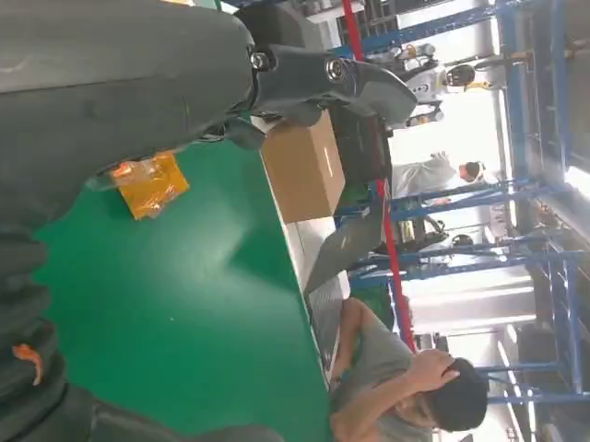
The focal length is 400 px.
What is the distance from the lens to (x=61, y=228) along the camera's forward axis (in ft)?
1.245

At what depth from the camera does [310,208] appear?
878 mm

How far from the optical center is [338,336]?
3.768ft

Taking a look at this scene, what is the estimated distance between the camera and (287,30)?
84.7cm

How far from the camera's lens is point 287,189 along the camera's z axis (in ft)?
2.858

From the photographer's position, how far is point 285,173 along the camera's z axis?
2.823 feet

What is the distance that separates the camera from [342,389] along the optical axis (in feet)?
3.317

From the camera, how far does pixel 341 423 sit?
0.907 metres

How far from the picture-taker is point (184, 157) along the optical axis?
59.0 centimetres
